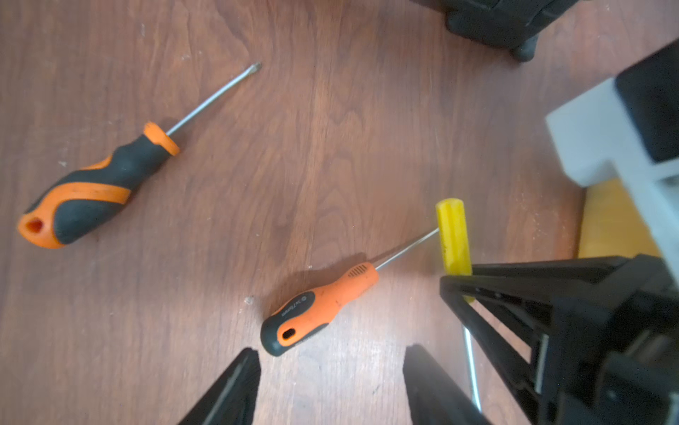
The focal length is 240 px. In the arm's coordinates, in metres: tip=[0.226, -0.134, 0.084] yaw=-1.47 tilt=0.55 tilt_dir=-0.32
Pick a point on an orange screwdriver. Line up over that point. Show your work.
Orange screwdriver: at (307, 313)
Where the gripper would land: (314, 311)
Gap right in the picture ≈ -0.003 m
Gap up in the picture ≈ -0.001 m
Picture right, in the arm's axes = (cos(yaw), sin(yaw)) = (cos(-1.47), sin(-1.47)) = (0.101, -0.995)
Picture up, in the arm's axes = (-sin(yaw), cos(yaw)) = (0.995, 0.101)
Move = gap right * picture right + gap up * picture up = -0.003 * (0.101, -0.995) + (-0.001) * (0.995, 0.101) = (-0.001, 0.003) m
Goal = tip + move = (0.226, -0.134) + (-0.001, 0.003) = (0.225, -0.131) m
Length of the move = sqrt((-0.001)^2 + 0.003^2) = 0.003 m
Lined up to begin with (within 0.02 m)? 0.003 < 0.02, so yes
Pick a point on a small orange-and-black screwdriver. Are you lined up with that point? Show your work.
Small orange-and-black screwdriver: at (88, 197)
Where the gripper would land: (314, 311)
Gap right in the picture ≈ -0.115 m
Gap up in the picture ≈ 0.063 m
Picture right, in the arm's axes = (cos(yaw), sin(yaw)) = (cos(-1.47), sin(-1.47)) = (0.101, -0.995)
Picture up, in the arm's axes = (-sin(yaw), cos(yaw)) = (0.995, 0.101)
Move = gap right * picture right + gap up * picture up = -0.115 * (0.101, -0.995) + 0.063 * (0.995, 0.101) = (0.051, 0.121) m
Goal = tip + move = (0.226, -0.134) + (0.051, 0.121) = (0.277, -0.013) m
Length of the move = sqrt(0.051^2 + 0.121^2) = 0.131 m
Lined up (within 0.02 m)? 0.131 >= 0.02, so no
